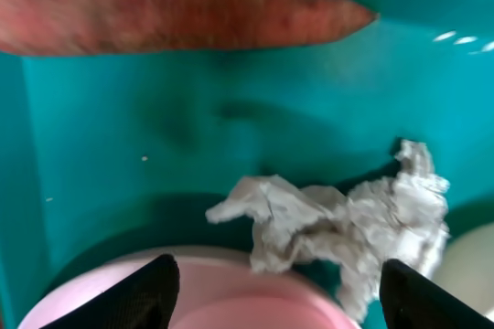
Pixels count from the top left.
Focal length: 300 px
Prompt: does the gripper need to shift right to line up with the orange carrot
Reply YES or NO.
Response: NO

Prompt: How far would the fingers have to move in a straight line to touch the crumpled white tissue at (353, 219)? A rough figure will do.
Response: About 4 centimetres

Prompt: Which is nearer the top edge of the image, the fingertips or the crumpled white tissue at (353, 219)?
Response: The crumpled white tissue at (353, 219)

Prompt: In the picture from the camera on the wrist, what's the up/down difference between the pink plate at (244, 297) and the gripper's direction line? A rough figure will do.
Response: Down: 3 centimetres

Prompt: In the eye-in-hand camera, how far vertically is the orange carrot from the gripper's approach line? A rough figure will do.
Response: Up: 7 centimetres

